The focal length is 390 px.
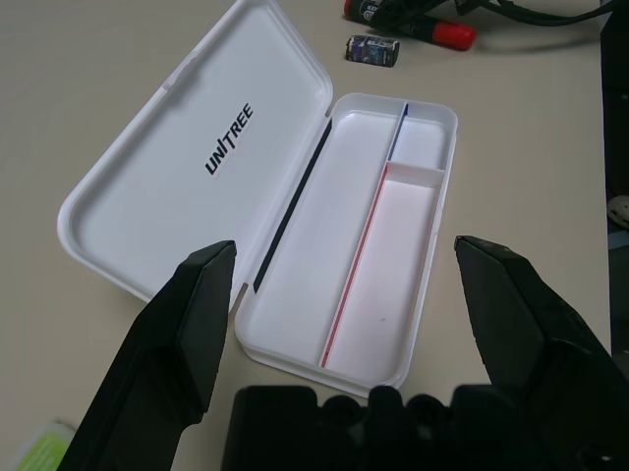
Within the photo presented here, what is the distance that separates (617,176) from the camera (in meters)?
1.116

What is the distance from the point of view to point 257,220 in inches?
8.62

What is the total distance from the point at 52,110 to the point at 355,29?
0.268m

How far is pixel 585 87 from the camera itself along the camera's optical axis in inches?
11.63

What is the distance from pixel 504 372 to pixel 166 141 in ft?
0.554

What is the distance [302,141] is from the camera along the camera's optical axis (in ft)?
0.839

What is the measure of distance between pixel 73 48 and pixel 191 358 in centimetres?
39.7

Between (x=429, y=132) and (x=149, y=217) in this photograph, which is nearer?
(x=149, y=217)

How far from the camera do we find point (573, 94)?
292 millimetres

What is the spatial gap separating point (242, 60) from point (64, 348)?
0.185 meters

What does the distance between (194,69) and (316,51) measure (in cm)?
17.0

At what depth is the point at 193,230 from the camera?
18.9 cm

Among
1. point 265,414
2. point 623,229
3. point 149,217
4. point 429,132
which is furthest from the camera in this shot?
point 623,229

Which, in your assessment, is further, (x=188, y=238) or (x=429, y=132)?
(x=429, y=132)

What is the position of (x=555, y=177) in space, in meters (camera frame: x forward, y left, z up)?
(0.248, -0.155, 0.039)

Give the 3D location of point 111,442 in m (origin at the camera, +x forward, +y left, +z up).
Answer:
(0.062, 0.033, -0.033)

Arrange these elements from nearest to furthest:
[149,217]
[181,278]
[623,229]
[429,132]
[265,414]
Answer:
[265,414], [181,278], [149,217], [429,132], [623,229]

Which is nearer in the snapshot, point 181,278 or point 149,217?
point 181,278

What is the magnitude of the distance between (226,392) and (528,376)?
0.468ft

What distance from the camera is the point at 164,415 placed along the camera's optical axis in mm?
80

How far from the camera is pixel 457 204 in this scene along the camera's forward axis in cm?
23.9

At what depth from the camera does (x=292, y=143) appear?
0.250m

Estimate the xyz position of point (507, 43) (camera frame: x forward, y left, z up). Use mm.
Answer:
(333, -167, 168)
